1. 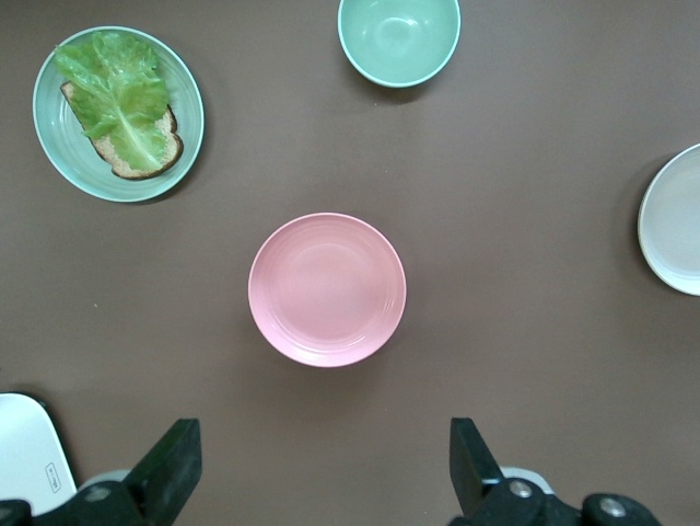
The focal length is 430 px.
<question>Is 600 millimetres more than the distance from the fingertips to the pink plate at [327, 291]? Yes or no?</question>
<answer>yes</answer>
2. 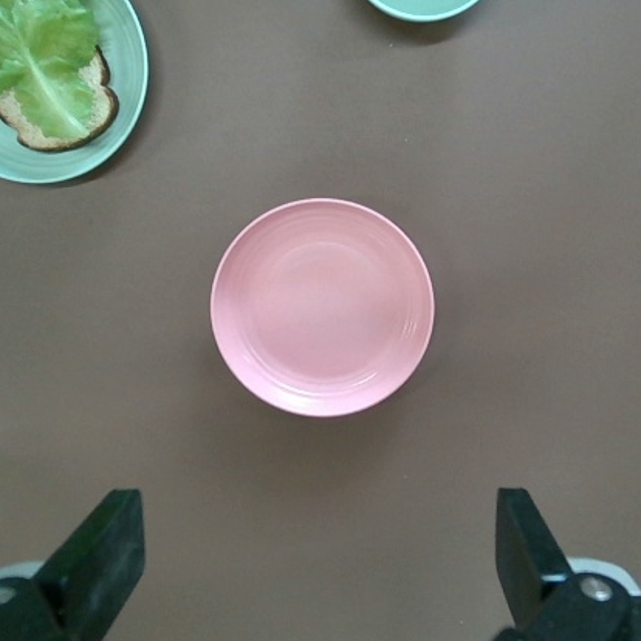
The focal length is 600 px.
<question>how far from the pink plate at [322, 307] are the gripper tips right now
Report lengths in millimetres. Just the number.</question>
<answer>393</answer>
